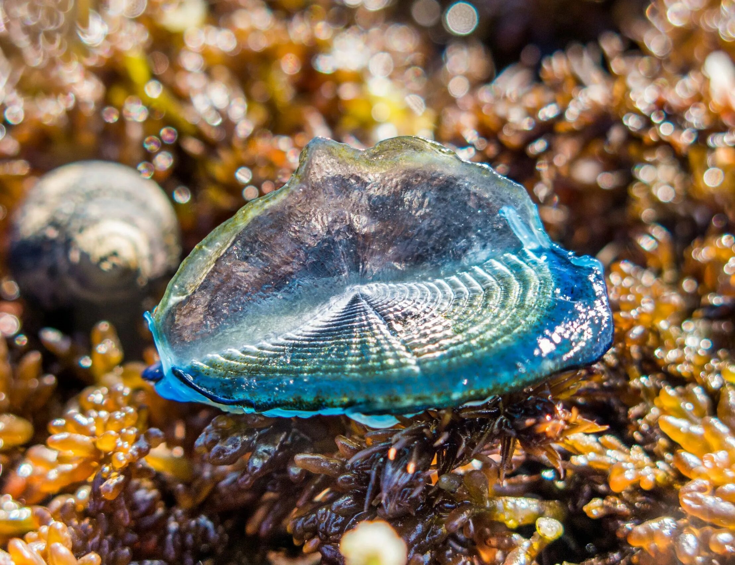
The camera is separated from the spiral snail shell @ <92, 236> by 6.8 cm.
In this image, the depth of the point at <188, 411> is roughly 6.3 cm.
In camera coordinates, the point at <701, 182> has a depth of 7.8 cm.
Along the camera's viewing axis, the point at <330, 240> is 5.4 cm out.
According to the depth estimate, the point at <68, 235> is 6.9 cm from the camera.
